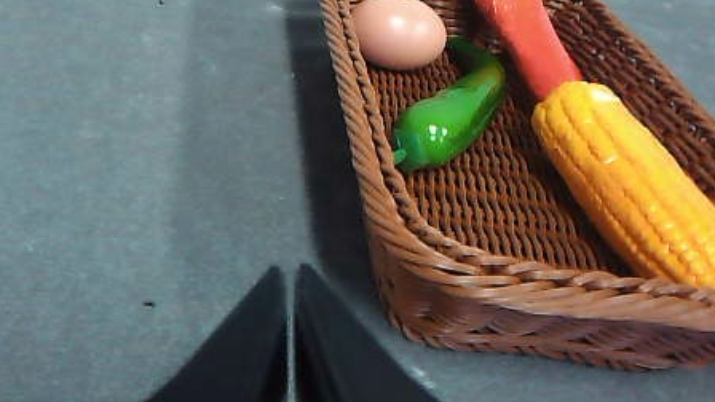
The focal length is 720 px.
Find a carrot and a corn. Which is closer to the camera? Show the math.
Carrot: pixel (527, 23), depth: about 42.4 cm
Corn: pixel (639, 184), depth: about 31.5 cm
Depths: 31.5 < 42.4
Answer: corn
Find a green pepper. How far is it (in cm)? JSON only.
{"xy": [452, 120], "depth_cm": 34.2}
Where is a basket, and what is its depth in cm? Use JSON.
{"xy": [485, 295], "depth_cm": 22.1}
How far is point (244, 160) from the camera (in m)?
0.35
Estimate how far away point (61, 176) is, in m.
0.31
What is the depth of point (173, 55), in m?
0.41
